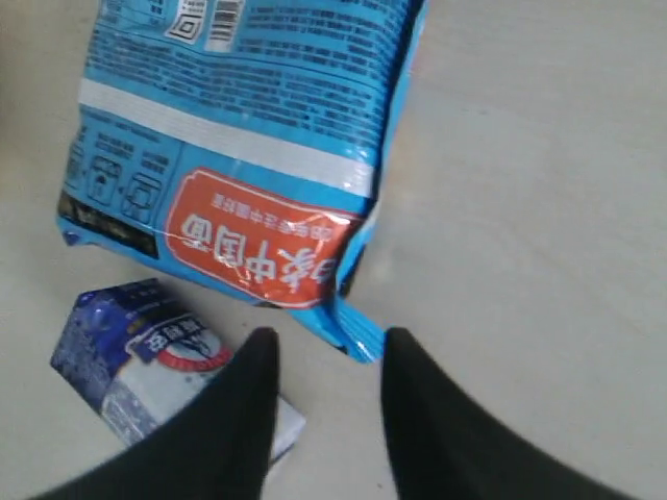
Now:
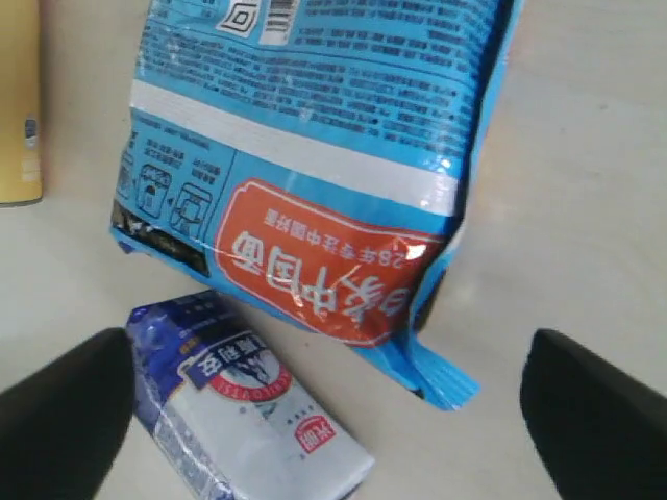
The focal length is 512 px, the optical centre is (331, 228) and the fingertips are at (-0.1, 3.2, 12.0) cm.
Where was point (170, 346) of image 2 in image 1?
[117, 327]
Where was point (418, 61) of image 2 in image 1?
[340, 70]
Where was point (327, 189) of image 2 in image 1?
[267, 175]
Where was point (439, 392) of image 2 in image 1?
[360, 346]
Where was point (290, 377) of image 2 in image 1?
[229, 352]
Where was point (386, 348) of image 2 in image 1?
[317, 310]
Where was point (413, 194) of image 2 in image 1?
[338, 178]
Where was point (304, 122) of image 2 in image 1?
[246, 118]
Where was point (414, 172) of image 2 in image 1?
[338, 160]
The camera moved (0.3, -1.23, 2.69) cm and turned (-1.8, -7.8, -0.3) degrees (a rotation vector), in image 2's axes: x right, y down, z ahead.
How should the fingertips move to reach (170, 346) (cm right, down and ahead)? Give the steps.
In image 1: (117, 327)
Lens distortion: small
With the camera's turn undone = (117, 327) rotated by (1.8, 7.8, 0.3) degrees = (195, 305)
Disparity in y = 305 − 346 = -41 px
Pixels from centre = 305 − 228 = 77 px
Depth = (focal length × move down − pixels from centre × move ahead) / disparity = (512 × (-1.23) − 77 × 2.69) / (-41) = (-629.76 − 207.13) / (-41) = -836.89 / (-41) = 20.4 cm
Right of the camera = (x − centre x) × depth / focal length = (170 − 331) × 20.4 / 512 = -6.4 cm
Down from the camera = (y − centre y) × depth / focal length = (346 − 228) × 20.4 / 512 = 4.7 cm
From the fingertips = (right, down, depth) − fingertips = (-6.4, 4.7, 20.4) − (-0.1, 3.2, 12.0) = (-6.3, 1.5, 8.4) cm
Would the fingertips close on that exact spot? no
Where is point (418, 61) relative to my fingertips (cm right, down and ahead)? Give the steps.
In image 1: (340, 70)
Lens distortion: small
With the camera's turn undone = (340, 70) rotated by (1.8, 7.8, 0.3) degrees = (412, 50)
Disparity in y = 50 − 61 = -11 px
Pixels from centre = 50 − 228 = -178 px
Depth = (focal length × move down − pixels from centre × move ahead) / disparity = (512 × (-1.23) − (-178) × 2.69) / (-11) = (-629.76 − (-478.82)) / (-11) = -150.94 / (-11) = 13.7 cm
Right of the camera = (x − centre x) × depth / focal length = (418 − 331) × 13.7 / 512 = 2.3 cm
Down from the camera = (y − centre y) × depth / focal length = (61 − 228) × 13.7 / 512 = -4.5 cm
From the fingertips = (right, down, depth) − fingertips = (2.3, -4.5, 13.7) − (-0.1, 3.2, 12.0) = (2.4, -7.7, 1.7) cm
Would the fingertips close on that exact spot? no
